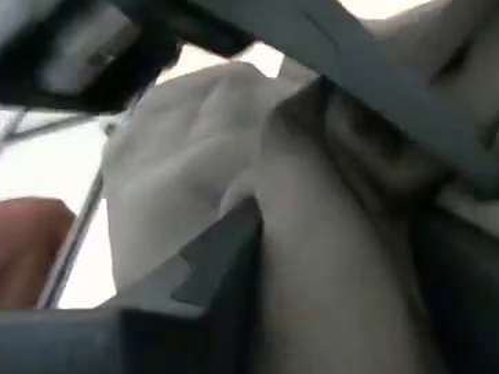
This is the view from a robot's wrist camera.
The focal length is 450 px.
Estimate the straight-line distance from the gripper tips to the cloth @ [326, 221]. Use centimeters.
2.2 cm

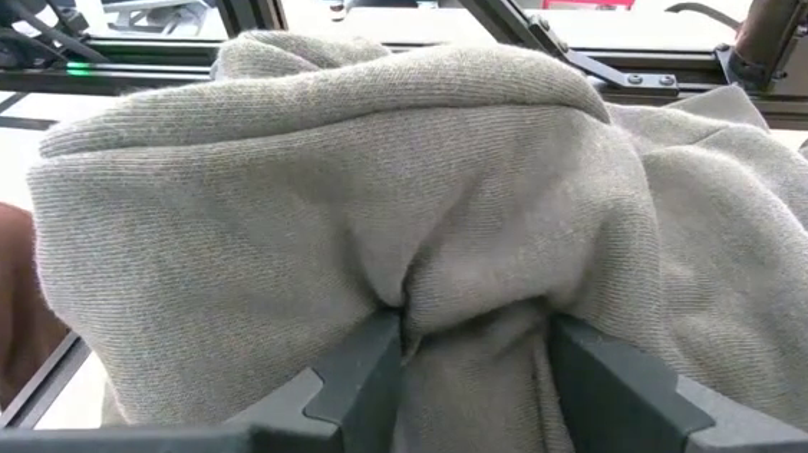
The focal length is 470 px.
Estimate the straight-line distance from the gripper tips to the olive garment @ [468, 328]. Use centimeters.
0.6 cm

